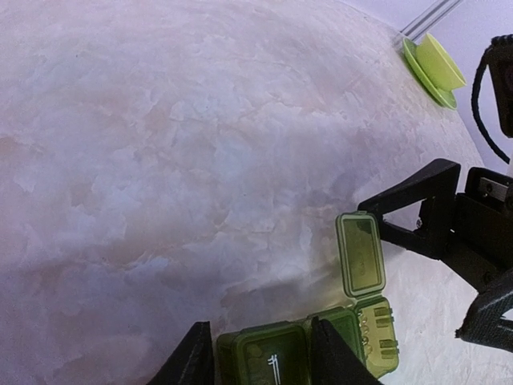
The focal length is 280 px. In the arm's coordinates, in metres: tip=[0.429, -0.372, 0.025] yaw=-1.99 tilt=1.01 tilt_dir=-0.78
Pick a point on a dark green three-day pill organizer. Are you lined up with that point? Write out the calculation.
Dark green three-day pill organizer: pixel (268, 354)
Going straight down, the gripper lands at: (260, 333)
Offset right in the image ~ -0.001 m
Offset up in the image ~ -0.007 m
Image right, in the arm's axes = (cos(yaw), sin(yaw)) = (cos(-1.99), sin(-1.99)) = (-0.407, -0.913)
Image up, in the arm's axes = (-sin(yaw), cos(yaw)) = (0.913, -0.407)
Move = offset right * image right + offset up * image up = -0.001 * (-0.407, -0.913) + (-0.007) * (0.913, -0.407) = (-0.006, 0.004) m
New position = tip + move = (0.429, -0.372) + (-0.006, 0.004) = (0.423, -0.368) m
Distance to move = sqrt((-0.006)**2 + 0.004**2) = 0.007 m
Lined up (within 0.02 m)? 0.007 < 0.02, so yes
